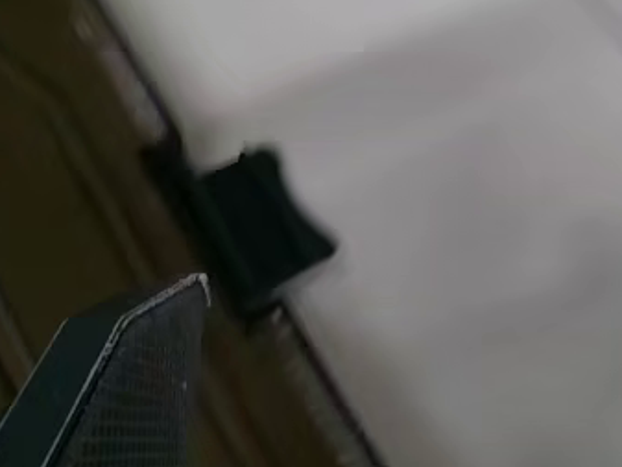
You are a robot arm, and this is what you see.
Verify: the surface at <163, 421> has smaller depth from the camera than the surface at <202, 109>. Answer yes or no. Yes.
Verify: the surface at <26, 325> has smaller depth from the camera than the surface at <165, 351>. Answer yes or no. No.
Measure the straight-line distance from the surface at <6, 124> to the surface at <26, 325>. 5.1 centimeters.
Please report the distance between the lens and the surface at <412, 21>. 20.6 centimeters.
